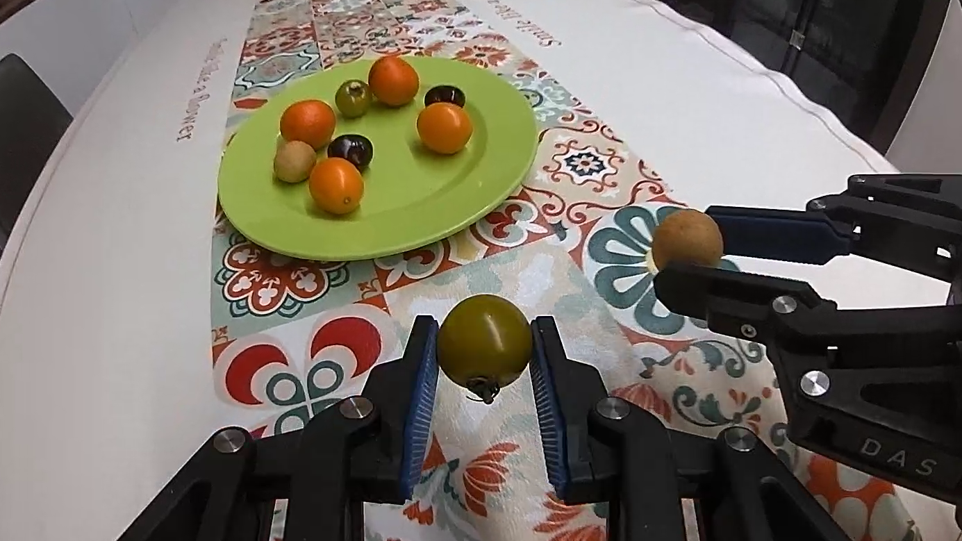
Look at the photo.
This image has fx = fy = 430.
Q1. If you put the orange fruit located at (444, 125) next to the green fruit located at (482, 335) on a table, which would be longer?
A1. orange fruit

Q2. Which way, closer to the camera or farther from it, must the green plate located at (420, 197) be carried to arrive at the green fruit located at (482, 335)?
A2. closer

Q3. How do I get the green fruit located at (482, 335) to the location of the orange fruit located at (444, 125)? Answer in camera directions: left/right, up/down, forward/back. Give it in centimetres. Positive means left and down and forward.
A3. [+2.4, -8.9, +15.4]

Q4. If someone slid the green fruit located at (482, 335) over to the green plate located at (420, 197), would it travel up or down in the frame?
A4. up

